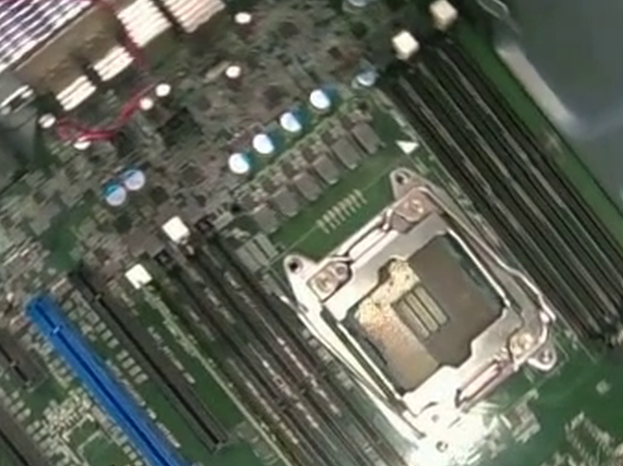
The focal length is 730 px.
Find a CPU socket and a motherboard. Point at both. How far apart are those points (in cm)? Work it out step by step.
CPU socket: pixel (415, 302), depth ≈ 29.6 cm
Motherboard: pixel (337, 285), depth ≈ 29.1 cm
Difference in the image plane ≈ 3.3 cm
Depth difference = 29.6 − 29.1 = 0.5 cm
Straight-line distance = √(difference in the image plane² + depth difference²) = √(3.3² + 0.5²) = 3.3 cm
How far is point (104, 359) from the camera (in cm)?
28.9
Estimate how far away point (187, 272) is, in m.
0.290
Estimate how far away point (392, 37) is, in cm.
29.5
